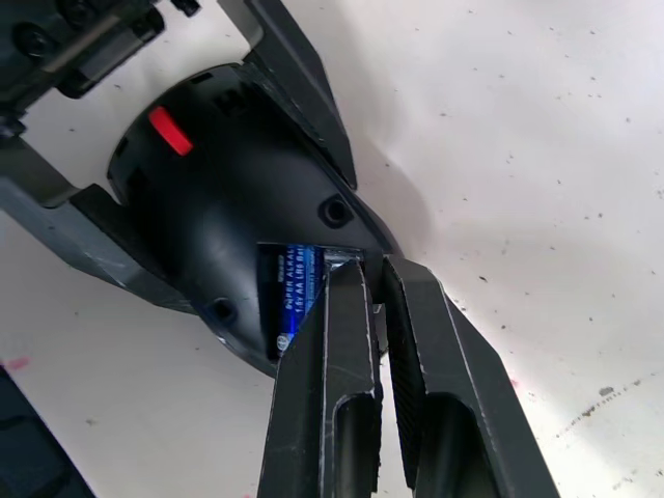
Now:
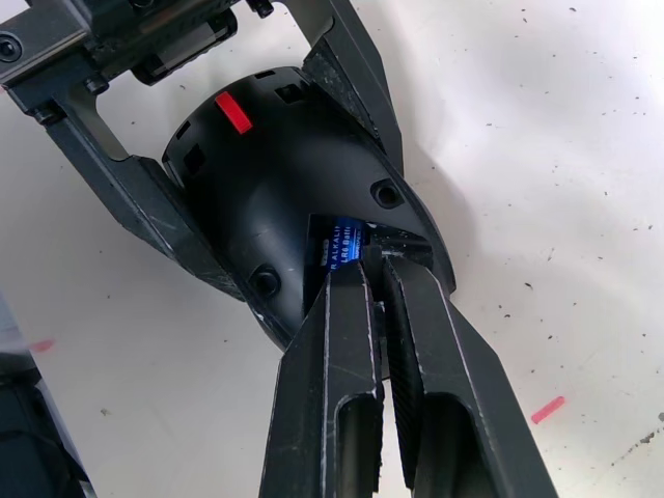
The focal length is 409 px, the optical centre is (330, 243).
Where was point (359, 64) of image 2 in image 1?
[296, 77]
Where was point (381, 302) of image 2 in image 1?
on the gripper
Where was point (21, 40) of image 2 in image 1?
out of view
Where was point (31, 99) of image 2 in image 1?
out of view
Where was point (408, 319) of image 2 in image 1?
on the gripper
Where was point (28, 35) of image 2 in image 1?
out of view
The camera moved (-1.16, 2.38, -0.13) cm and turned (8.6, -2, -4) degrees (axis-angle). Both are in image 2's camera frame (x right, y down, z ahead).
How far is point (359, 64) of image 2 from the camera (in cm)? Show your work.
Same point in image 1: (296, 77)
Lens distortion: small
Without the rotation = (296, 77) rotated by (-8.6, 2, 4) degrees = (321, 144)
Shift in y = 144 - 64 = 80 px
Pixels from centre = 144 - 243 = -99 px
Depth = (focal length × move down - pixels from centre × move ahead) / shift = (409 × 2.38 - (-99) × (-0.13)) / 80 = (973.42 - 12.87) / 80 = 960.55 / 80 = 12.0 cm
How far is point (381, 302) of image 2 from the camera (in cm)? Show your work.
Same point in image 1: it moves with the camera, so can't triangulate
Depth ≈ 9.5 cm
